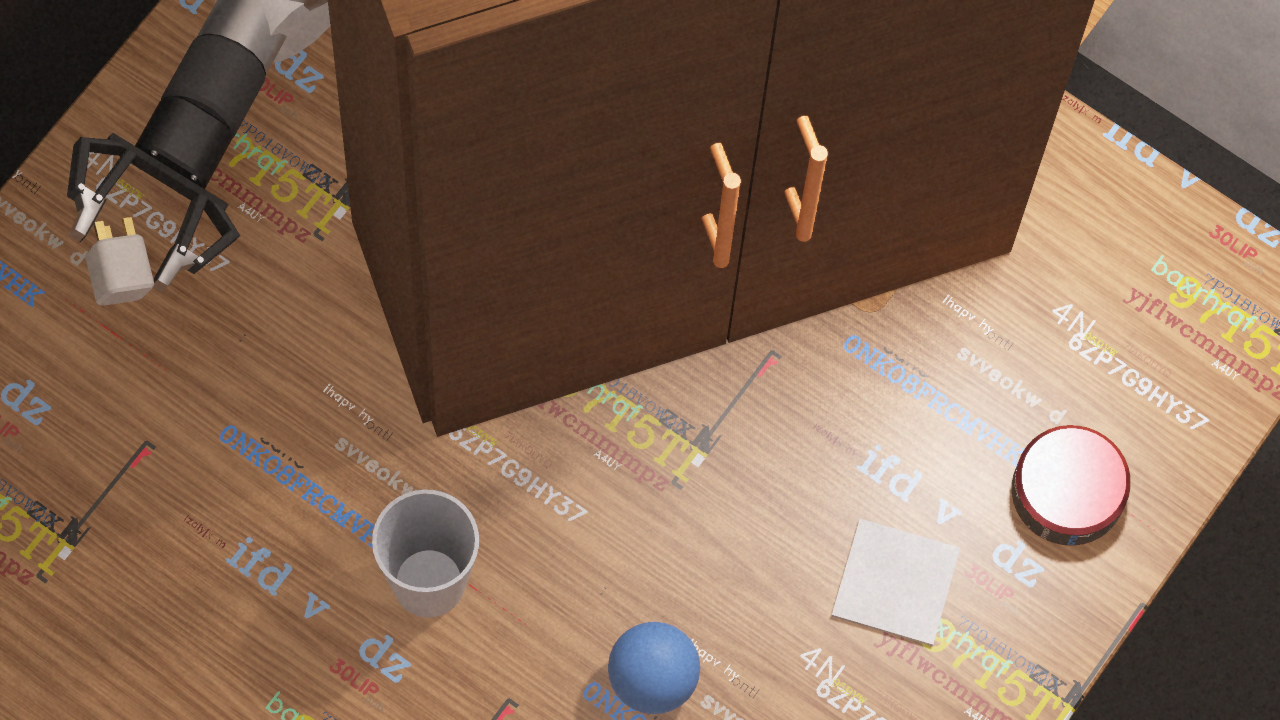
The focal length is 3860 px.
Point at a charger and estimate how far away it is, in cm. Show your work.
Pixel: (118, 265)
Edges: (88, 267), (146, 253)
Size in the image = sqrt((146 - 88)**2 + (267 - 253)**2) = 60 px
Real size ~ 4.3 cm
Depth = focal length * real size / size in the image = 3860 * 4.3 / 60 = 276.6 cm
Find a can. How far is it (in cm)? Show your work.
Pixel: (1071, 485)
Edges: (1044, 538), (1097, 431)
Size in the image = sqrt((1097 - 1044)**2 + (538 - 431)**2) = 119 px
Real size ~ 9.0 cm
Depth = focal length * real size / size in the image = 3860 * 9.0 / 119 = 291.9 cm
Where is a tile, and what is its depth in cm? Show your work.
Pixel: (896, 582)
Edges: (846, 567), (945, 596)
Size in the image = sqrt((945 - 846)**2 + (596 - 567)**2) = 103 px
Real size ~ 7.6 cm
Depth = focal length * real size / size in the image = 3860 * 7.6 / 103 = 284.8 cm
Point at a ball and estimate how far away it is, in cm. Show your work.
Pixel: (654, 668)
Edges: (608, 668), (699, 668)
Size in the image = 699 - 608 = 91 px
Real size ~ 6.5 cm
Depth = focal length * real size / size in the image = 3860 * 6.5 / 91 = 275.7 cm
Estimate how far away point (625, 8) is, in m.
2.259
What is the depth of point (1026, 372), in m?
2.905
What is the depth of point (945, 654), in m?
2.830
